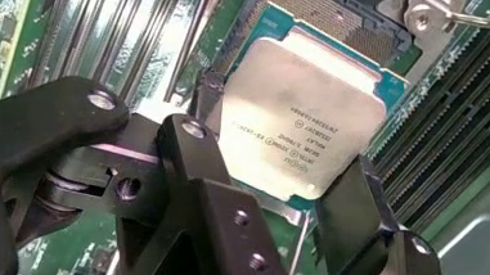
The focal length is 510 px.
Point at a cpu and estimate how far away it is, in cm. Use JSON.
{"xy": [301, 117], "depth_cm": 14.4}
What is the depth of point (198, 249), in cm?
8.1
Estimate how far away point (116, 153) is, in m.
0.101
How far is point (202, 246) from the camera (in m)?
0.080
